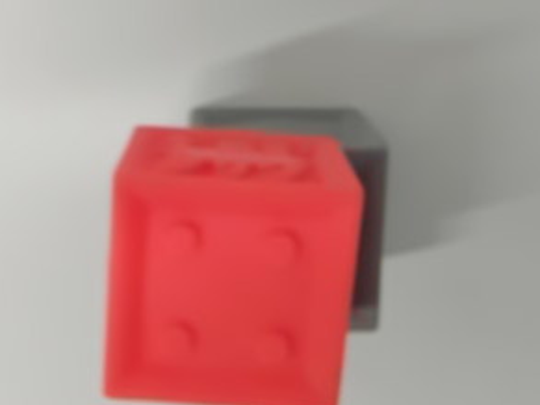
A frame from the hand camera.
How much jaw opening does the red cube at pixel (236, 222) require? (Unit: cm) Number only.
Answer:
5.3
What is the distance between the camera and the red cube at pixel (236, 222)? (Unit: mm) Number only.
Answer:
204
